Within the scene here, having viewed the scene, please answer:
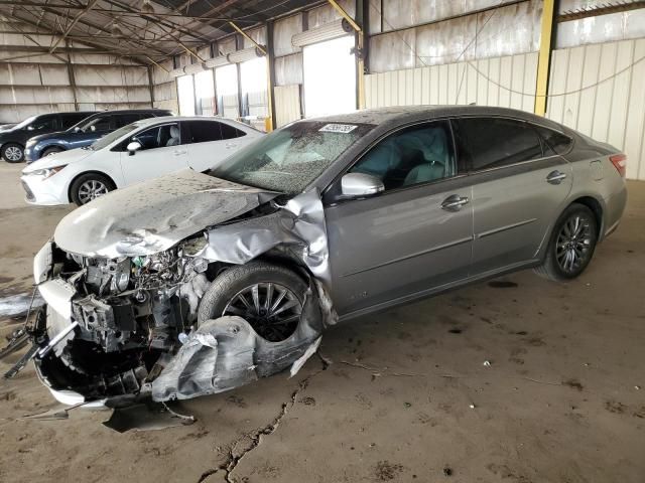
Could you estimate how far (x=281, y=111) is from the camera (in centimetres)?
1711

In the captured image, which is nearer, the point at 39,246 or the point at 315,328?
the point at 315,328

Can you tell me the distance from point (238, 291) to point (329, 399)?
2.48 feet

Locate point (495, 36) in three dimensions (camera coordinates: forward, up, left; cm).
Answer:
(976, 403, -340)

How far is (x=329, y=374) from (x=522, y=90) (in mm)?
8383

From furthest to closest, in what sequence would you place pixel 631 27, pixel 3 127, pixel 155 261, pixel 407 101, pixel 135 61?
pixel 135 61 > pixel 3 127 > pixel 407 101 > pixel 631 27 > pixel 155 261

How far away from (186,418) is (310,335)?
770 mm

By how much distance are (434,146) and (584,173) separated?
1386 millimetres

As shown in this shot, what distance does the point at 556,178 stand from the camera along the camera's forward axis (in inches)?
142

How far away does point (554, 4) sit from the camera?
870 cm

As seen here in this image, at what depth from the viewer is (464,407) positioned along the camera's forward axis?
2.53m

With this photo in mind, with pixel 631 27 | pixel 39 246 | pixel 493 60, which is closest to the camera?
pixel 39 246

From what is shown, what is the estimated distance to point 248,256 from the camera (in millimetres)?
2555

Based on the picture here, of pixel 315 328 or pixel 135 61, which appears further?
pixel 135 61

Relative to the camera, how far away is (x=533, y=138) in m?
3.62

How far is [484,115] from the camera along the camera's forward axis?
11.3 ft

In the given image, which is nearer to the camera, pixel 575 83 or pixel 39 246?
pixel 39 246

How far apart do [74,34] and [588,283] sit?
27089 millimetres

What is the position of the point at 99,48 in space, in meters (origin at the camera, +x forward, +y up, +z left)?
(25.80, 10.03, 11.61)

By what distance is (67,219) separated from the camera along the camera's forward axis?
307cm

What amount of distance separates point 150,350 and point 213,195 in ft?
3.01

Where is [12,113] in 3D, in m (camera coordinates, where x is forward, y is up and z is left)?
(24.64, 6.38, 15.39)

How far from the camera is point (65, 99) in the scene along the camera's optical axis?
25.6 metres
